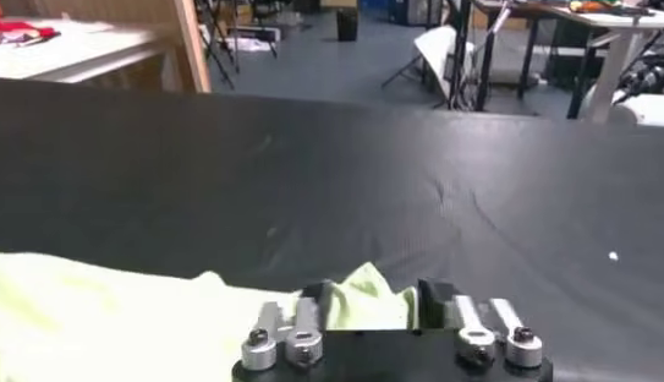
The image puts the spot at (306, 273) at a depth of 27 cm.
The range from the camera to the spot at (422, 52) is 296 cm.
The camera is separated from the spot at (503, 99) by 300 cm.
Of the spot at (594, 322) and the spot at (456, 222), the one with the larger depth is the spot at (456, 222).
